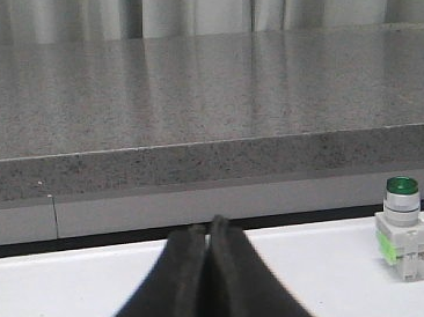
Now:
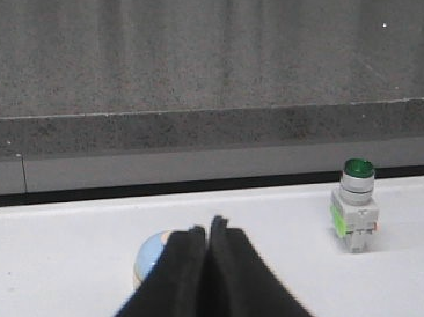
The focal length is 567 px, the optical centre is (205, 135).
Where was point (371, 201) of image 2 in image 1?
[419, 222]
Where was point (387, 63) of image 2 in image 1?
[419, 92]
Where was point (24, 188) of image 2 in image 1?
[56, 233]
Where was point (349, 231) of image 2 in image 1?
[399, 256]
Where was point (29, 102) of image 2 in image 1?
[60, 143]
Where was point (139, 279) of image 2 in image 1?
hidden
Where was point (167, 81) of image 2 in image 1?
[196, 119]
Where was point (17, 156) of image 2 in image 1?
[49, 197]
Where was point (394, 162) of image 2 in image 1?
out of view
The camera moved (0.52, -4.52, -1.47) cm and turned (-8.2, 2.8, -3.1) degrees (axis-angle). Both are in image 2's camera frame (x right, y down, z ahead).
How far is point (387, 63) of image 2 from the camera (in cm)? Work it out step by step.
Same point in image 1: (419, 92)
Lens distortion: small
Without the rotation = (419, 92) rotated by (8.2, -2.8, 3.1) degrees = (396, 21)
Disparity in y = 21 − 63 = -42 px
Pixels from centre = 21 − 135 = -114 px
Depth = (focal length × move down − pixels from centre × move ahead) / disparity = (567 × (-4.52) − (-114) × (-1.47)) / (-42) = (-2562.84 − 167.58) / (-42) = -2730.42 / (-42) = 65.0 cm
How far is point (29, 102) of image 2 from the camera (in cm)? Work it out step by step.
Same point in image 1: (60, 143)
Lens distortion: small
Without the rotation = (60, 143) rotated by (8.2, -2.8, 3.1) degrees = (31, 52)
Disparity in y = 52 − 102 = -50 px
Pixels from centre = 52 − 135 = -83 px
Depth = (focal length × move down − pixels from centre × move ahead) / disparity = (567 × (-4.52) − (-83) × (-1.47)) / (-50) = (-2562.84 − 122.01) / (-50) = -2684.85 / (-50) = 53.7 cm
